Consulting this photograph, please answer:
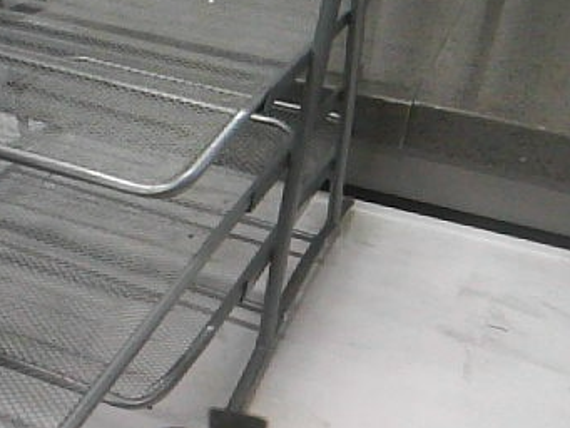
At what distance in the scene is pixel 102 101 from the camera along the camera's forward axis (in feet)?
1.400

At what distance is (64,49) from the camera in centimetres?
48.7

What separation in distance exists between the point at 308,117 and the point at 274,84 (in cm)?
6.1

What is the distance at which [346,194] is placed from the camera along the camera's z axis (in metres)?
0.671

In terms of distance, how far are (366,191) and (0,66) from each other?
0.314 meters

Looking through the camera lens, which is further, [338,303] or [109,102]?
[338,303]

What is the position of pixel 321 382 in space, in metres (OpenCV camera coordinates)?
(0.022, 0.099, 0.483)

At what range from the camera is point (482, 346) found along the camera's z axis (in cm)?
53.1

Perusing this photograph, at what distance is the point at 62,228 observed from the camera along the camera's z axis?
0.576 meters

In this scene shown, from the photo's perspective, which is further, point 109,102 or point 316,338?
point 316,338

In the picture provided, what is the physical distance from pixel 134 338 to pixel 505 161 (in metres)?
0.373

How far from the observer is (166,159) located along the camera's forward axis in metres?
0.371

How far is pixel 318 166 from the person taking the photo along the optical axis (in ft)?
1.806

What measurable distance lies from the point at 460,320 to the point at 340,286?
81mm

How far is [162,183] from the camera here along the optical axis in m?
0.350

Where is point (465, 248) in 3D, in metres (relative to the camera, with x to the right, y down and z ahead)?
(0.134, 0.026, 0.628)

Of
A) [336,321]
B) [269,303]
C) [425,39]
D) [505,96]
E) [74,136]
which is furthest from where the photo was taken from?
[425,39]

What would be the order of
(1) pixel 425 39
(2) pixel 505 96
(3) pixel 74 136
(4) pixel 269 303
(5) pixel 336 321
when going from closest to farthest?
(3) pixel 74 136 < (4) pixel 269 303 < (5) pixel 336 321 < (2) pixel 505 96 < (1) pixel 425 39

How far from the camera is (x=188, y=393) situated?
1.509ft

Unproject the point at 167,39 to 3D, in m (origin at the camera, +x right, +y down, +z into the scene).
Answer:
(-0.072, -0.108, 0.508)

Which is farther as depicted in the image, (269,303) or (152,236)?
(152,236)

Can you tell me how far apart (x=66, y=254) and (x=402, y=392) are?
0.778 ft

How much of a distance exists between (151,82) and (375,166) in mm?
248
